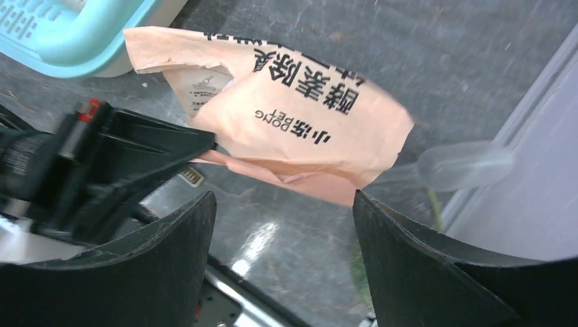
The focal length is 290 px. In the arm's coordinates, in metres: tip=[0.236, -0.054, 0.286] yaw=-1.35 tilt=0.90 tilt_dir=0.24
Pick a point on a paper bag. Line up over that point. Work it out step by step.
Paper bag: at (311, 129)
Going straight down, the gripper lands at: (291, 180)
Gap right in the image ≈ 0.019 m
Gap up in the image ≈ 0.048 m
Image right, in the arm's axes = (cos(yaw), sin(yaw)) = (cos(-1.35), sin(-1.35)) = (0.219, -0.976)
Image up, in the arm's axes = (-sin(yaw), cos(yaw)) = (0.976, 0.219)
Move = gap right × image right + gap up × image up = 0.019 × (0.219, -0.976) + 0.048 × (0.976, 0.219) = (0.051, -0.008) m
New position = tip + move = (0.236, -0.054) + (0.051, -0.008) = (0.287, -0.062) m
Distance to move = √(0.051² + (-0.008)²) = 0.052 m
Lined up already (within 0.02 m)? 0.052 ≥ 0.02, so no
